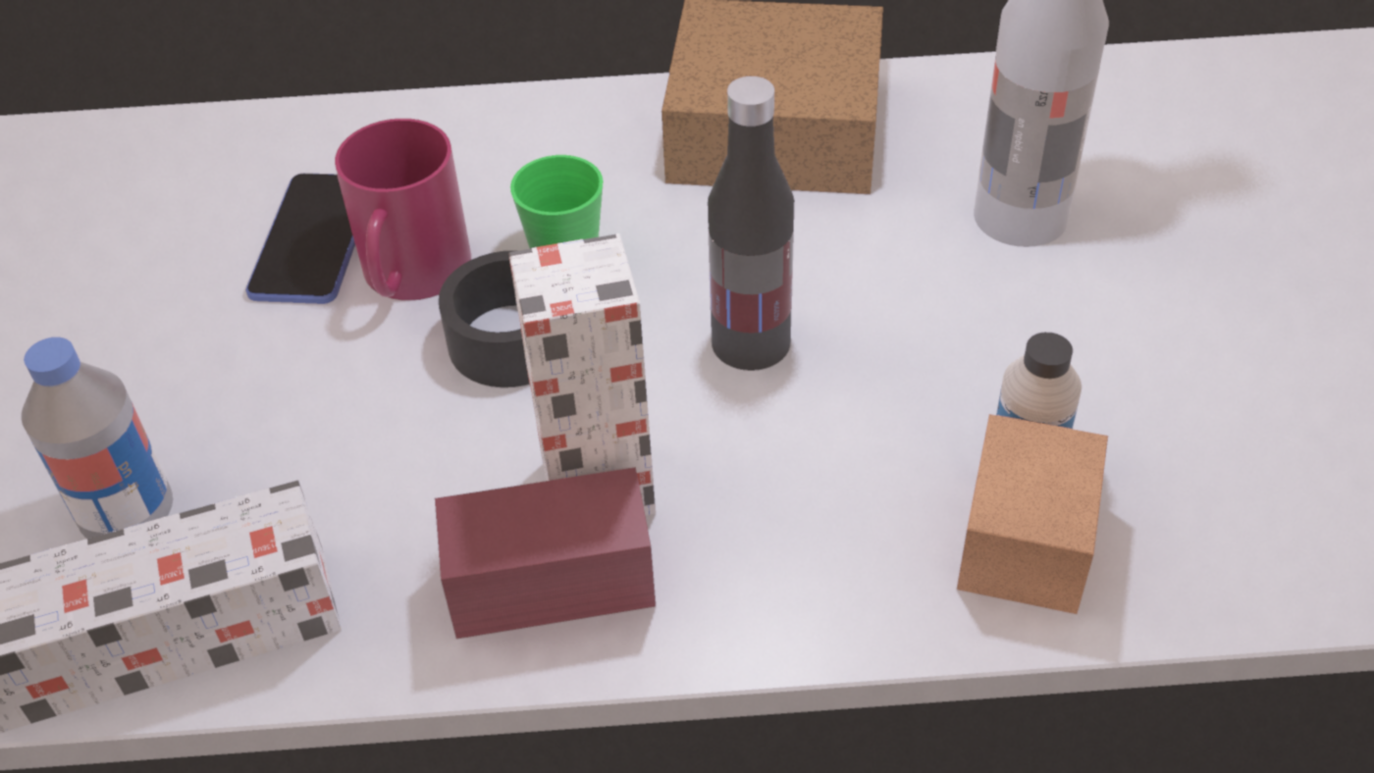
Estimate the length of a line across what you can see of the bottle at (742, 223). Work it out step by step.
Real span ≈ 5.8 cm
Endpoints: (708, 223), (793, 223)
Span in the image = 793 - 708 = 85 px
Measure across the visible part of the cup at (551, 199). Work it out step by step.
Real span ≈ 6.8 cm
Endpoints: (516, 206), (602, 191)
Span in the image = sqrt((602 - 516)^2 + (206 - 191)^2) = 87 px
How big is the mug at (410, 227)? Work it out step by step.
Real span ≈ 14.0 cm
Endpoints: (384, 119), (428, 297)
Span in the image = sqrt((428 - 384)^2 + (297 - 119)^2) = 183 px
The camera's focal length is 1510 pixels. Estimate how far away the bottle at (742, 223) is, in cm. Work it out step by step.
Depth = focal length * real span / span in the image = 1510 * 5.8 / 85 = 103.0 cm
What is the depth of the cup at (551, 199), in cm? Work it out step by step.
Depth = focal length * real span / span in the image = 1510 * 6.8 / 87 = 118.0 cm
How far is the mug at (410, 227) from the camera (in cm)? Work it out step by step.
Depth = focal length * real span / span in the image = 1510 * 14.0 / 183 = 115.5 cm
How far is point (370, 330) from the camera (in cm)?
115.7
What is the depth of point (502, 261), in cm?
113.5
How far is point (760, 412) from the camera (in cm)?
108.7
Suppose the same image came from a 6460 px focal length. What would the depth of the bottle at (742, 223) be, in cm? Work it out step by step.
Depth = focal length * real span / span in the image = 6460 * 5.8 / 85 = 440.8 cm
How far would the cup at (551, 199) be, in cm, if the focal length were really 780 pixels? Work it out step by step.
Depth = focal length * real span / span in the image = 780 * 6.8 / 87 = 61.0 cm
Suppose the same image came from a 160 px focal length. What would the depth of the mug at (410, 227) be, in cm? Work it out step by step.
Depth = focal length * real span / span in the image = 160 * 14.0 / 183 = 12.2 cm
